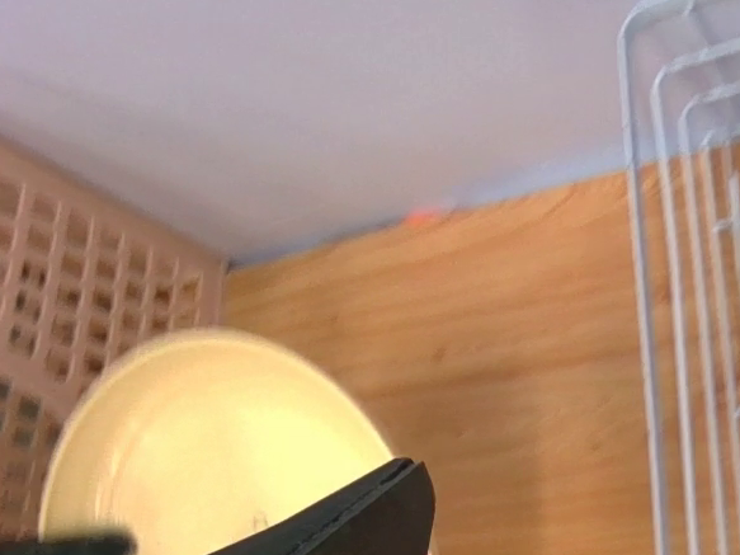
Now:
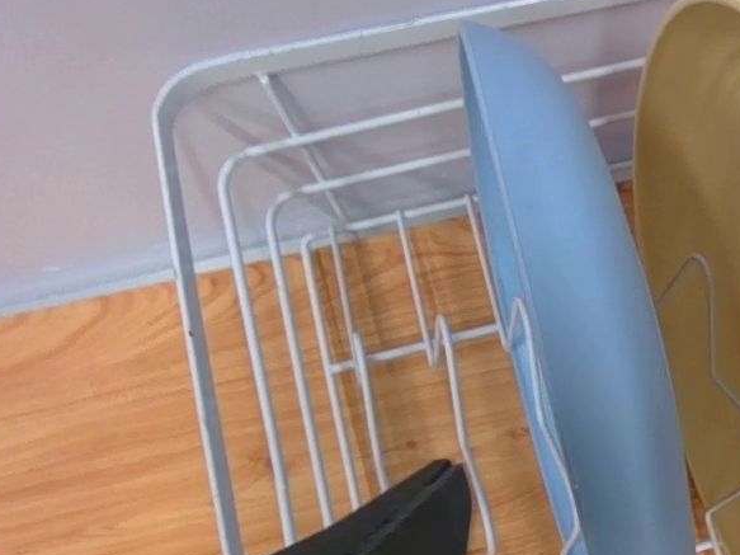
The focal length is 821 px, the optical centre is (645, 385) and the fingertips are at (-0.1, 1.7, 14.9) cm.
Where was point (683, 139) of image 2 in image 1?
out of view
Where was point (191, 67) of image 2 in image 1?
[642, 3]
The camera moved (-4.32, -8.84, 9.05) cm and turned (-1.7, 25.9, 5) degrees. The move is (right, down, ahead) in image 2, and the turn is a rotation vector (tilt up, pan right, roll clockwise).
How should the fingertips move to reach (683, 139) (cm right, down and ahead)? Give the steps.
Same point in image 1: out of view, so can't triangulate
Depth by eye ≈ 27.8 cm
Right of the camera = (x - centre x) * depth / focal length = (683 - 645) * 27.8 / 821 = 1.3 cm
Down from the camera = (y - centre y) * depth / focal length = (139 - 385) * 27.8 / 821 = -8.3 cm
From the fingertips = (right, down, depth) - fingertips = (1.3, -8.3, 27.8) - (-0.1, 1.7, 14.9) = (1.4, -10.0, 12.9) cm
Is that point where the fingertips would close? no
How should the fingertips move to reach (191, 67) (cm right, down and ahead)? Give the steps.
Same point in image 1: (642, 3)
Lens distortion: small
With the camera's turn undone = (642, 3) rotated by (1.7, -25.9, -5) degrees = (198, -58)
Shift in y = -58 - 67 = -125 px
Pixels from centre = -58 - 385 = -443 px
Depth = (focal length * move down - pixels from centre * move ahead) / shift = (821 * (-8.84) - (-443) * 9.05) / (-125) = (-7257.64 - (-4009.15)) / (-125) = -3248.49 / (-125) = 26.0 cm
Right of the camera ≈ -14.6 cm
Down from the camera ≈ -10.2 cm
From the fingertips = (right, down, depth) - fingertips = (-14.6, -10.2, 26.0) - (-0.1, 1.7, 14.9) = (-14.5, -11.9, 11.1) cm
Is that point where the fingertips would close? no
